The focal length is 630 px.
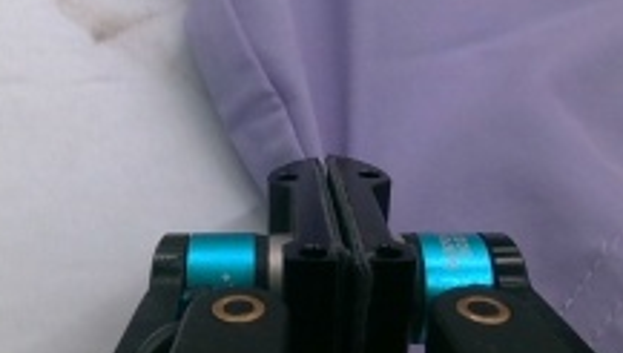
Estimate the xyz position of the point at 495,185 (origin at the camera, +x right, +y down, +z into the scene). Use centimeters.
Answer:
(3.5, 0.2, 12.2)

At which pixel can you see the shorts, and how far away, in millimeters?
(546, 47), 153 millimeters

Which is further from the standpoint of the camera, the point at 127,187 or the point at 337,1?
the point at 337,1

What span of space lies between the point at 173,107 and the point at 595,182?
8.5 cm

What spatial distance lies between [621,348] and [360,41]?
7.7 cm

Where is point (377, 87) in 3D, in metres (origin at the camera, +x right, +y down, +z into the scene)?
(0.013, -0.018, 0.132)

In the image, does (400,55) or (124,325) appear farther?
(400,55)

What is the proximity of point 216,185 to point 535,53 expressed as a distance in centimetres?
8.3

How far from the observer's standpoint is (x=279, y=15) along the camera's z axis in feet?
0.42

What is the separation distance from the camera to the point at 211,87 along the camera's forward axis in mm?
124

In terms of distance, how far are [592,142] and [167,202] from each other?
89 mm

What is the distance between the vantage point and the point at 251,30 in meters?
0.12

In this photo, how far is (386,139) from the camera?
0.12 metres

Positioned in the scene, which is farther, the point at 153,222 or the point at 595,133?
the point at 595,133

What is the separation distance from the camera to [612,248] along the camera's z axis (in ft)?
0.38

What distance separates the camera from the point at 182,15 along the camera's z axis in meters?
0.14

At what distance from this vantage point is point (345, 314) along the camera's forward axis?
77 mm

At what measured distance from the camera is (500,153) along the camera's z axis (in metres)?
0.13
